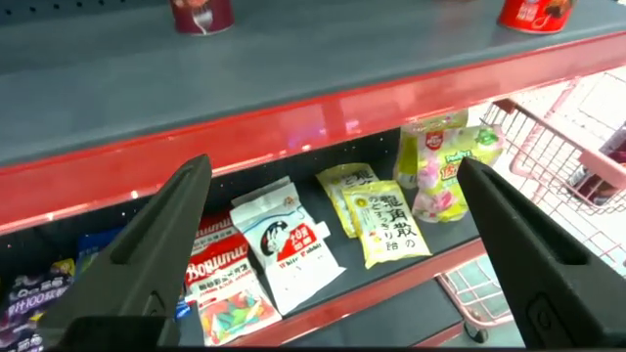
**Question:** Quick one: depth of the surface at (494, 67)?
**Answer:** Somewhere near 30.1 centimeters.

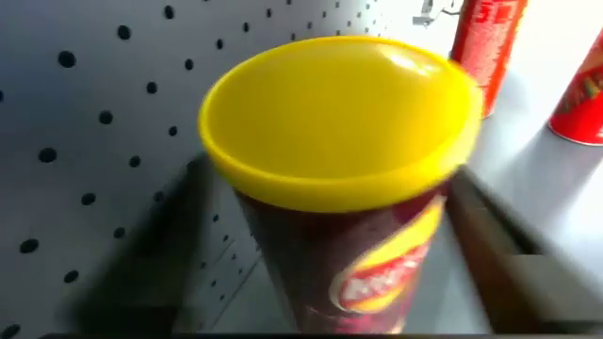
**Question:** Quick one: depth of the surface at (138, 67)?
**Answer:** Somewhere near 13.2 centimeters.

